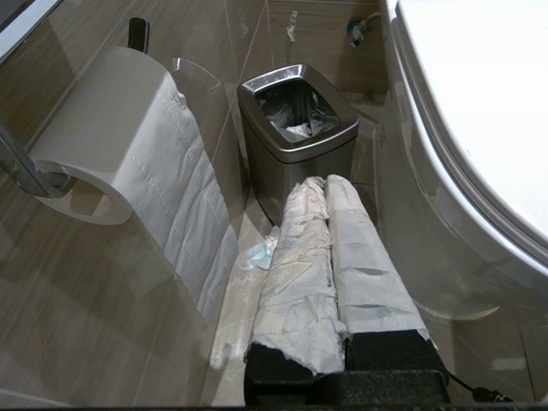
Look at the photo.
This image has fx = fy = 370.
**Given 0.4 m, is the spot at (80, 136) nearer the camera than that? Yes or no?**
yes

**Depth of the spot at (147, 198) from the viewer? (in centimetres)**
22.9 cm

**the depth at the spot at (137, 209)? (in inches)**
8.6 in

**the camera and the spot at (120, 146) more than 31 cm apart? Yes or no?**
no

